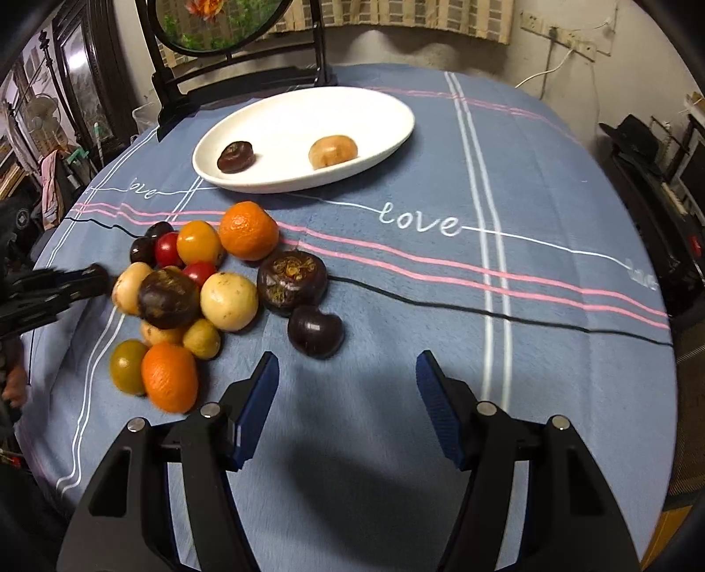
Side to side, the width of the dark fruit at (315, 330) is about 33 mm.
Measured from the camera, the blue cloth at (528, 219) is 191 mm away.
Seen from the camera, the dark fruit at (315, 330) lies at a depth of 145 mm.
